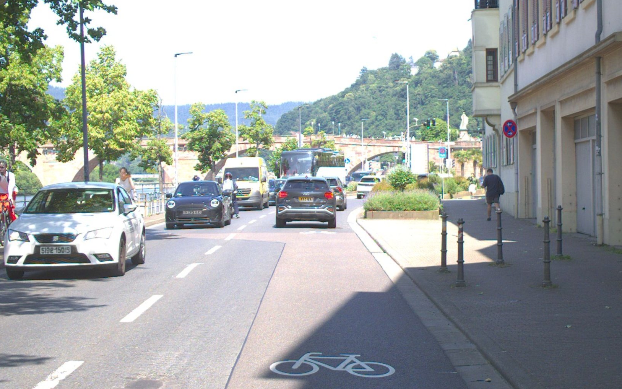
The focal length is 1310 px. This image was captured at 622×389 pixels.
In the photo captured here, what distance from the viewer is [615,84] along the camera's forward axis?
84.3 feet

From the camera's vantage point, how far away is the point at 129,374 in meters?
9.98

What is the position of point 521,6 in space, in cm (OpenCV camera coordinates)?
(693, -614, 4318)

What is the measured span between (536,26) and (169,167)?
133ft

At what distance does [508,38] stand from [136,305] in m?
38.2

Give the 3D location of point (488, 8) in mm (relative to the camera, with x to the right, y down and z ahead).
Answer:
(6930, -7170, 51030)

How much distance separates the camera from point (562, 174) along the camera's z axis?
1385 inches

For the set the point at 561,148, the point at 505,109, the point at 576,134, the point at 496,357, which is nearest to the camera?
the point at 496,357

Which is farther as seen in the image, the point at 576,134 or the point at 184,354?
the point at 576,134

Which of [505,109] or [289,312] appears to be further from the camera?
[505,109]

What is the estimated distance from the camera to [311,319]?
13.7 metres

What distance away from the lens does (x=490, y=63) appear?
5107cm

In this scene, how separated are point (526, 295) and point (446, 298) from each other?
38.0 inches

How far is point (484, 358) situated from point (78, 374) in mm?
3385

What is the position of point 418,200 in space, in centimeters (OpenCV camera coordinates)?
(364, 19, 4420)

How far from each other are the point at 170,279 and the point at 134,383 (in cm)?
896

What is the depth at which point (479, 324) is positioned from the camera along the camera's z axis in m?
12.9

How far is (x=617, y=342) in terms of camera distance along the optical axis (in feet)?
36.3

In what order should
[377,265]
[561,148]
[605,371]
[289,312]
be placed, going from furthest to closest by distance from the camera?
[561,148] → [377,265] → [289,312] → [605,371]

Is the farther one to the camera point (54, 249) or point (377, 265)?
point (377, 265)

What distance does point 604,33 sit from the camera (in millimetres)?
27052

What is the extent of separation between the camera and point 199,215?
39.5 meters

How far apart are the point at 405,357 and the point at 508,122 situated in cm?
4096
